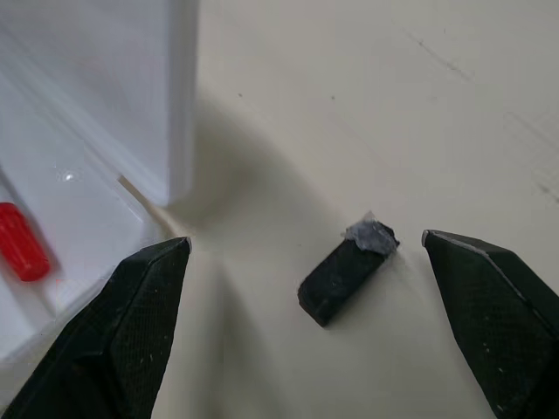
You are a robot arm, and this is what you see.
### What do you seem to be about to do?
You seem to be about to pick up the small dark block lying between your gripper's fingers.

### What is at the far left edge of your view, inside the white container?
It is a small, shiny red object with a rounded end.

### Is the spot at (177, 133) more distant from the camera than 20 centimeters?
No

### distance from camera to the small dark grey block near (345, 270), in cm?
The depth is 10.9 centimeters.

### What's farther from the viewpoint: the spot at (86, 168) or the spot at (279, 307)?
The spot at (86, 168), it's more distant.

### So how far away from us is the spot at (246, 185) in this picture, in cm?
Maybe 14.2 centimeters.

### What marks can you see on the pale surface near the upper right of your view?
There are a few faint dark scratches or scuff marks.

